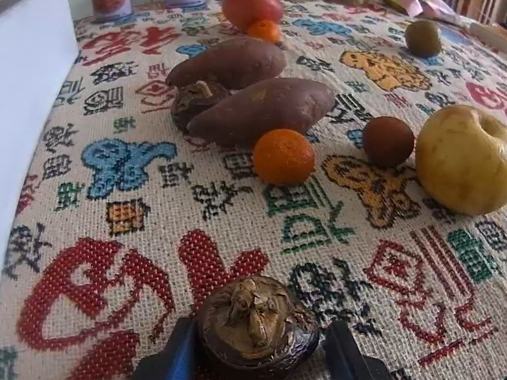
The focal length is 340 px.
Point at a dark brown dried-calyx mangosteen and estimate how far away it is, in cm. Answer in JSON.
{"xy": [256, 329], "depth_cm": 10.3}
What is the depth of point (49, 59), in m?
0.22
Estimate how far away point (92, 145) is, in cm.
19.9
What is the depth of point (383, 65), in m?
0.30
